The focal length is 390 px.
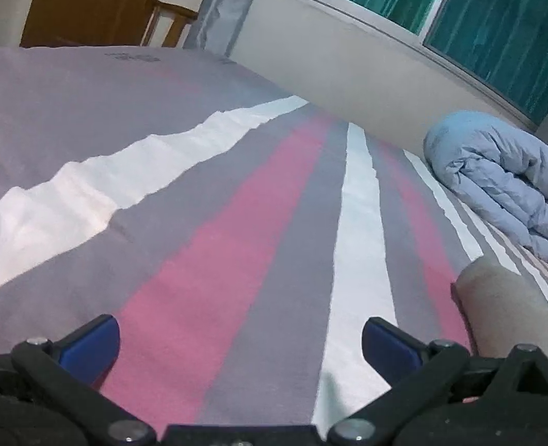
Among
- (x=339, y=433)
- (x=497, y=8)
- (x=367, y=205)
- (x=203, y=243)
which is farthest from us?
(x=497, y=8)

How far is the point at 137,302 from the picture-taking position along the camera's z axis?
17.0cm

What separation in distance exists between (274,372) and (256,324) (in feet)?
0.105

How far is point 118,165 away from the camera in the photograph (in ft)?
0.901

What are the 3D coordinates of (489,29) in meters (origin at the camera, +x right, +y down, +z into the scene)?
(1.059, -0.921, 1.466)

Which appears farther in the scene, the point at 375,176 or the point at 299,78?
the point at 299,78

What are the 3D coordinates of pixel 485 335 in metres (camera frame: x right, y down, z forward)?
(0.173, 0.089, 0.269)

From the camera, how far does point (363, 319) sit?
242 mm

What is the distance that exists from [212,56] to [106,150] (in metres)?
1.001

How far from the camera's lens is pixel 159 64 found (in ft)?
2.207

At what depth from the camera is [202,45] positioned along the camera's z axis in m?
1.512

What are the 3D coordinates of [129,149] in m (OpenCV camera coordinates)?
(-0.122, -0.063, 0.309)

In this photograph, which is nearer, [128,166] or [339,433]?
[339,433]

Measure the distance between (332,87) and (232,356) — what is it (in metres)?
1.638

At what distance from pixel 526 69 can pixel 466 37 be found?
357 millimetres

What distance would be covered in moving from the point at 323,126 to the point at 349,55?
91.9cm

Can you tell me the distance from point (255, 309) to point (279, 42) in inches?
64.38

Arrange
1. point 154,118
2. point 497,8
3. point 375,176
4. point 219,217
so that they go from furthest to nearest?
point 497,8, point 375,176, point 154,118, point 219,217

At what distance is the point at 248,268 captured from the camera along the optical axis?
0.237 metres

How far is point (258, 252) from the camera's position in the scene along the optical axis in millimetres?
259

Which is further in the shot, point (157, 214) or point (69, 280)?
point (157, 214)

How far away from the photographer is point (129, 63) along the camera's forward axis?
23.17 inches

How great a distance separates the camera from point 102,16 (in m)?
1.583
